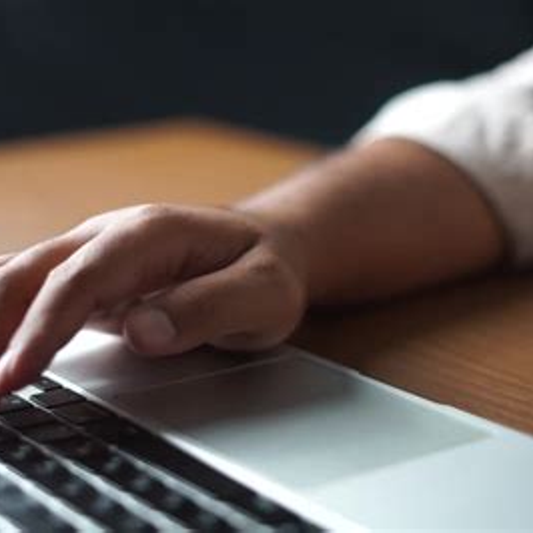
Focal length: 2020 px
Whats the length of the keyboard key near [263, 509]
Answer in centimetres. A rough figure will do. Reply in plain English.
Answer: My estimate is 2 cm.
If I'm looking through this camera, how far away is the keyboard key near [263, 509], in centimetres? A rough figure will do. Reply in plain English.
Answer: 48 cm.
